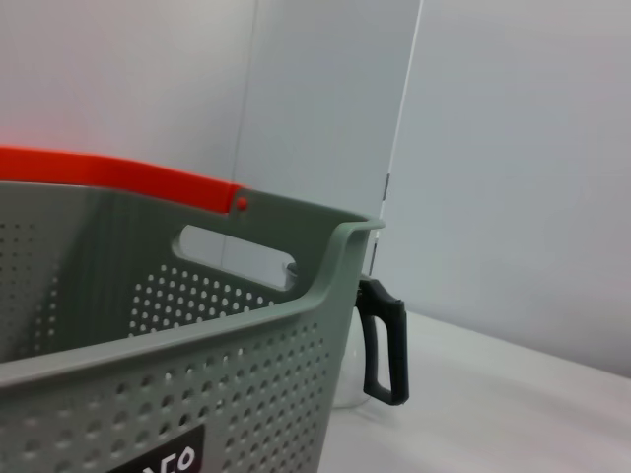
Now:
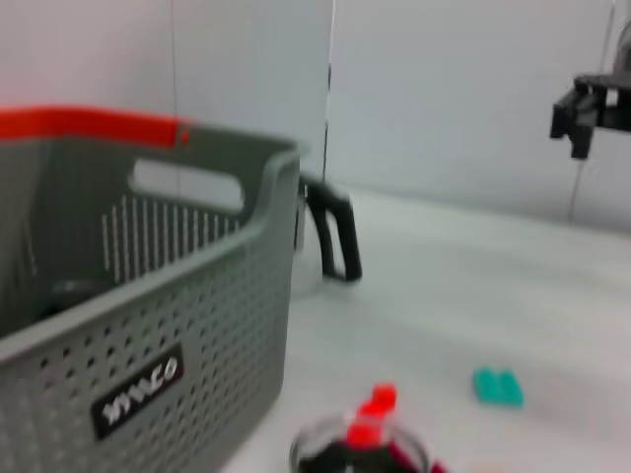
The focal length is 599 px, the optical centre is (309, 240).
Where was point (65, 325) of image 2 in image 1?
[70, 365]
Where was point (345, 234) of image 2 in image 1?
[396, 343]
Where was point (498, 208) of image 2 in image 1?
[555, 349]
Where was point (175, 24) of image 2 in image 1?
[247, 108]
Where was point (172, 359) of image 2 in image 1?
[189, 448]
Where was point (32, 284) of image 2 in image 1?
[44, 346]
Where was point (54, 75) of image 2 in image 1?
[118, 132]
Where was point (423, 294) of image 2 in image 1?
[476, 429]
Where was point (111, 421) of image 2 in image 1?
out of view
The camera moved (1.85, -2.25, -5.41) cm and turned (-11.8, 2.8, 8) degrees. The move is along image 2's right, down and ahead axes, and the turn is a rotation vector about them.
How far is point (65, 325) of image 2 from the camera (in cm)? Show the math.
Same point in image 1: (70, 365)
Lens distortion: small
Without the rotation = (70, 365) rotated by (11.8, -2.8, -8) degrees = (54, 275)
Parallax in y = 275 - 325 = -50 px
Pixels from centre = 275 - 240 = 35 px
Depth = (focal length · move down - pixels from centre · move ahead) / parallax = (599 · (-2.25) - 35 · (-5.41)) / (-50) = (-1347.75 - (-189.35)) / (-50) = -1158.4 / (-50) = 23.2 cm
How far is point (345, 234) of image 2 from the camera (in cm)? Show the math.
Same point in image 1: (396, 343)
Lens distortion: small
Without the rotation = (396, 343) rotated by (11.8, -2.8, -8) degrees = (370, 208)
Parallax in y = 208 - 234 = -26 px
Pixels from centre = 208 - 240 = -32 px
Depth = (focal length · move down - pixels from centre · move ahead) / parallax = (599 · (-2.25) - (-32) · (-5.41)) / (-26) = (-1347.75 - 173.12) / (-26) = -1520.87 / (-26) = 58.5 cm
